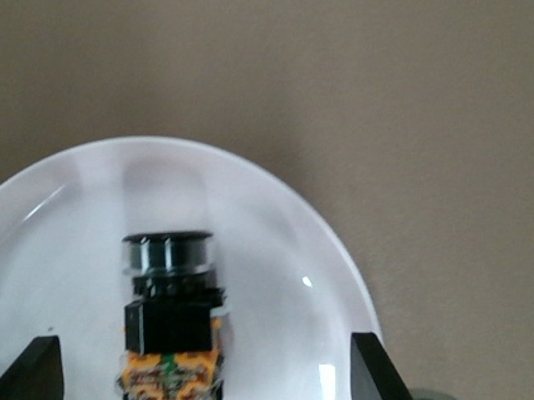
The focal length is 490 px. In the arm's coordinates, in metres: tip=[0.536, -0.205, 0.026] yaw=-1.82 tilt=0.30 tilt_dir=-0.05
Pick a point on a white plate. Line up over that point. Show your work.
White plate: at (28, 268)
Going straight down, the gripper lands at: (208, 338)
Offset right in the picture ≈ -0.078 m
Offset up in the picture ≈ 0.023 m
Picture right, in the arm's axes = (cos(yaw), sin(yaw)) = (cos(-1.82), sin(-1.82)) = (-0.247, -0.969)
Picture up, in the arm's axes = (-sin(yaw), cos(yaw)) = (0.969, -0.247)
Move = offset right · picture right + offset up · picture up = -0.078 · (-0.247, -0.969) + 0.023 · (0.969, -0.247) = (0.042, 0.070) m
New position = tip + move = (0.536, -0.205) + (0.042, 0.070) = (0.578, -0.135) m
Length of the move = √(0.042² + 0.070²) = 0.082 m
Lined up before moving (within 0.02 m)? 0.082 ≥ 0.02, so no
